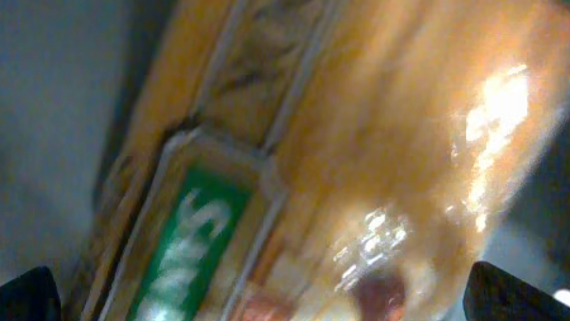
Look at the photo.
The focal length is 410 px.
### Distance of pixel (x=34, y=99) from the lens? Measure in cm. Roughly is fine.
10

### Find the depth of pixel (x=246, y=111). Measure in cm. Roughly is fine.
9

### Please verify whether the lens is less than 20 centimetres from pixel (x=12, y=107).
yes

### At what distance from the camera does pixel (x=218, y=109) appear? Measure in cm. Roughly is fine.
9

### In three-dimensional space, how far apart are pixel (x=28, y=131) and pixel (x=219, y=163)? Measure in cm. Roughly is fine.
6

### Give the 3D distance separating pixel (x=218, y=109) and pixel (x=12, y=107). Measure in cm. Roughly is fine.
6

